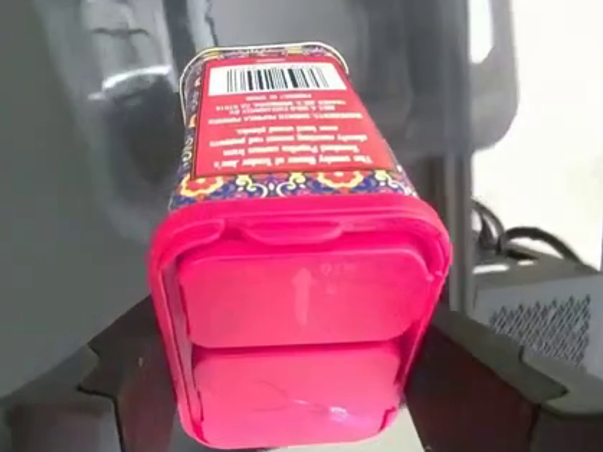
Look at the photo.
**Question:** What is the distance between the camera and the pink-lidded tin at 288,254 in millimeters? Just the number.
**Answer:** 70

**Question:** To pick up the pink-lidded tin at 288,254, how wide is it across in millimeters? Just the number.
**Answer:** 45

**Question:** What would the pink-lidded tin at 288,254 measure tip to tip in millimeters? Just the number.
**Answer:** 99

